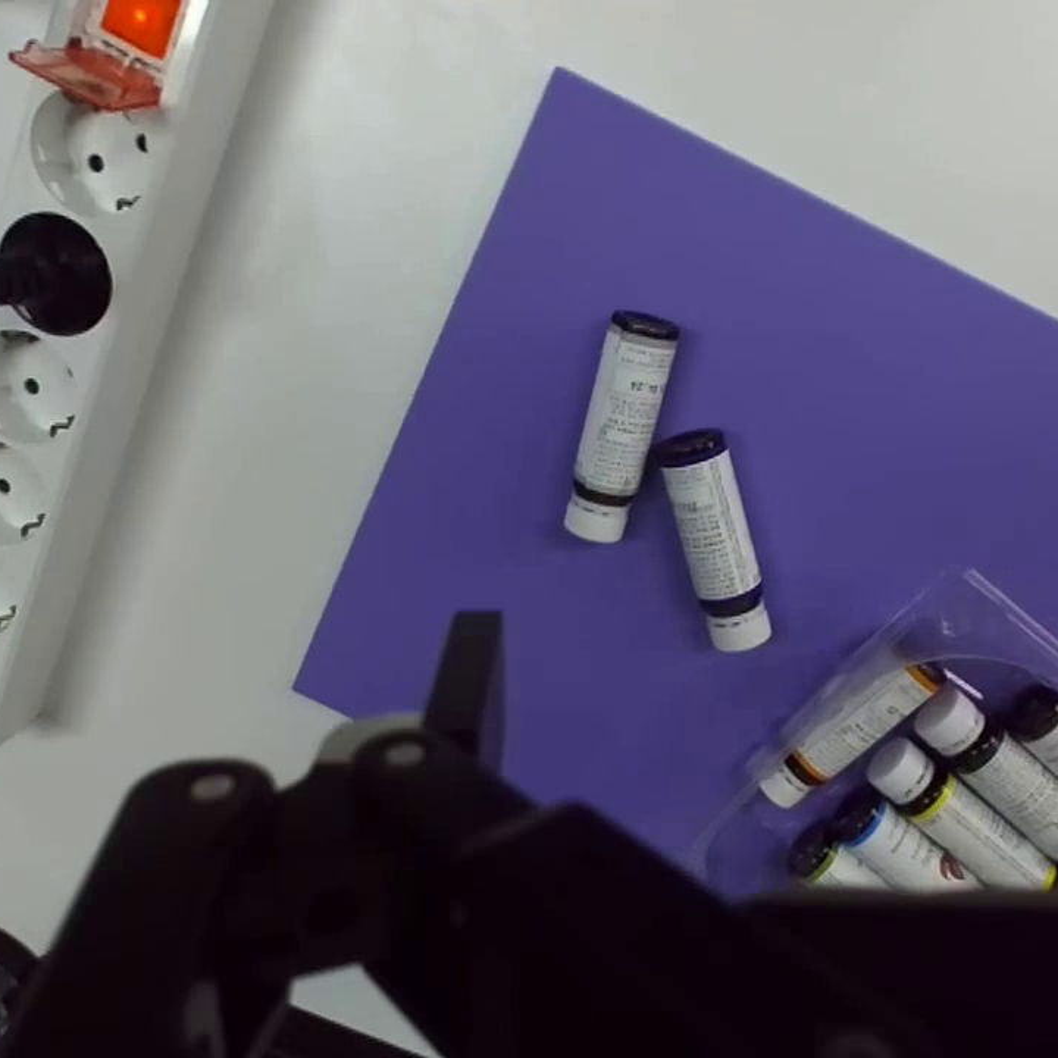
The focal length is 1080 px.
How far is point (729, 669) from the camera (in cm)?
41.2
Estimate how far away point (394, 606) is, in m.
0.42
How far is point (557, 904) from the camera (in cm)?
8.6
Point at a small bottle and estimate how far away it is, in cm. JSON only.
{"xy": [691, 457], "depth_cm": 36.8}
